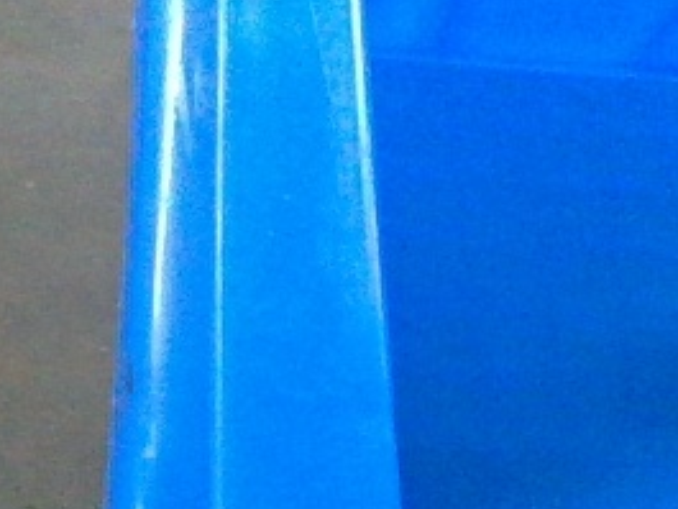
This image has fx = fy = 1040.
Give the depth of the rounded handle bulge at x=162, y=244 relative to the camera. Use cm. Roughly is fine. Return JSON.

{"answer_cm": 9}

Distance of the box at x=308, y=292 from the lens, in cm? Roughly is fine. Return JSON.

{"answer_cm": 9}

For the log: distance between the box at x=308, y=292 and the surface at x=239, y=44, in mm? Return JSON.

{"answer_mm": 28}

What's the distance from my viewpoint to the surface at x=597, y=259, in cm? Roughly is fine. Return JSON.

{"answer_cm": 30}

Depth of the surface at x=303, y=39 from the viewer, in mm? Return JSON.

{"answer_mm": 103}

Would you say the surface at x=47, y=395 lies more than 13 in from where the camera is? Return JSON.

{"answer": true}

